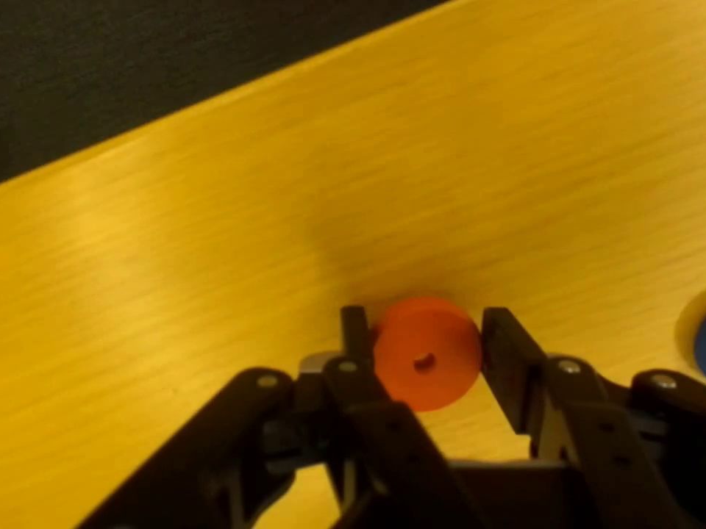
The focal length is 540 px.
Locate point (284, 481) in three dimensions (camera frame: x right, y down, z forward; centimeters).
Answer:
(-1.5, 4.8, 11.8)

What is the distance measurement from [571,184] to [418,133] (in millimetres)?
53

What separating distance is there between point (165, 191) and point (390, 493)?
0.119 meters

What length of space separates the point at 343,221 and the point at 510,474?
0.097 meters

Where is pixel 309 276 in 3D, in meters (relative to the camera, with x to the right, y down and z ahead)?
(-0.014, 0.004, 0.178)

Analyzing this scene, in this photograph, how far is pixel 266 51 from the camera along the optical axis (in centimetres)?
113.5

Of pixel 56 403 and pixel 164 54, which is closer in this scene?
pixel 56 403

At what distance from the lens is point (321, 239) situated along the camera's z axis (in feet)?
0.570

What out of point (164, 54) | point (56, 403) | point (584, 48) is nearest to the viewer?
point (584, 48)

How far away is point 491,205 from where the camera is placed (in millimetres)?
175

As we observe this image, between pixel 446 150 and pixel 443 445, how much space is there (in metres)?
0.109

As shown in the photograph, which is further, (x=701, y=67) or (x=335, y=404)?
(x=701, y=67)

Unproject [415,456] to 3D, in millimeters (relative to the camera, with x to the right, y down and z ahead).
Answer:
(10, 32, 89)

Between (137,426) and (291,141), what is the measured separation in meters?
0.115

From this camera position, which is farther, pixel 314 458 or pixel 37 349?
pixel 37 349

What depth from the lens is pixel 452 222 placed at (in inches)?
6.93

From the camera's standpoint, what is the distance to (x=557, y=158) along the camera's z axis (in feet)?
0.565

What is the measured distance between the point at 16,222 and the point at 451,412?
159mm

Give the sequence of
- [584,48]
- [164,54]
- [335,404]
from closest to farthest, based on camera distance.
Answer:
[335,404] < [584,48] < [164,54]

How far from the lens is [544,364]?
130 millimetres

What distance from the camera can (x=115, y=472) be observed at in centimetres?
19.5

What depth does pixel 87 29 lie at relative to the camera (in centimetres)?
109.5

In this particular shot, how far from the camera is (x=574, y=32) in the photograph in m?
0.160
